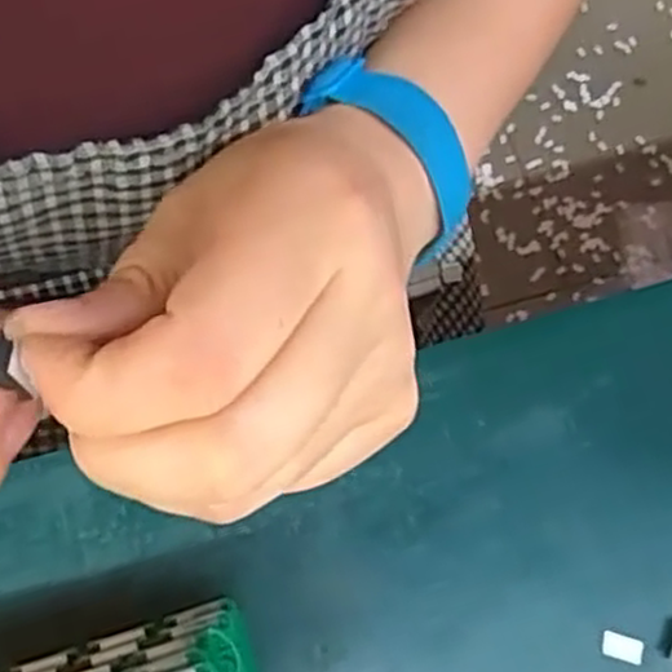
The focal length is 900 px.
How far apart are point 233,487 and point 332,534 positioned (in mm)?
138

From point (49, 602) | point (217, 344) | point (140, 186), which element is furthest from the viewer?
point (49, 602)

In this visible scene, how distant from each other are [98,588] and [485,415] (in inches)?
4.99

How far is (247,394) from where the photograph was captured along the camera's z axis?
148 millimetres

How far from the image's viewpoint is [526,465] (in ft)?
0.938

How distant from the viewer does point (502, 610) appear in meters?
0.277

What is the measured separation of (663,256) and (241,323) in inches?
38.48

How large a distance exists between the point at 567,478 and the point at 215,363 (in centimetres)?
17.6

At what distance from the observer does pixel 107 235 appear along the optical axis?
0.239m

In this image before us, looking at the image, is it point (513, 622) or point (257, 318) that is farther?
point (513, 622)

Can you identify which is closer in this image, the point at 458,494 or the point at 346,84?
the point at 346,84

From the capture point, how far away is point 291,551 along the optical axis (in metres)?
0.277

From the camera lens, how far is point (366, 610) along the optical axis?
273 mm

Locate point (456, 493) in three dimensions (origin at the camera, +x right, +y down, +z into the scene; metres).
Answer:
(0.036, 0.047, 0.282)

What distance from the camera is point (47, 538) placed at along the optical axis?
0.898ft

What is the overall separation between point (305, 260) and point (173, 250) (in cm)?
3.4

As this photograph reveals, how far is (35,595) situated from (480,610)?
0.131m

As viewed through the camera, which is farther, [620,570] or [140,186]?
[620,570]

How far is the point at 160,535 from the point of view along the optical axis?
10.87 inches

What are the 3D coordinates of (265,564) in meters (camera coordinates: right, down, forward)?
(-0.021, 0.067, 0.275)

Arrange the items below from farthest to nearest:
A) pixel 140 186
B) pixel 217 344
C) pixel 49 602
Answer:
pixel 49 602
pixel 140 186
pixel 217 344

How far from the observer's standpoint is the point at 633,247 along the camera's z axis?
1.045 meters

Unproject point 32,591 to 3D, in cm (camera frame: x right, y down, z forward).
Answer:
(-8.9, 7.4, 27.0)
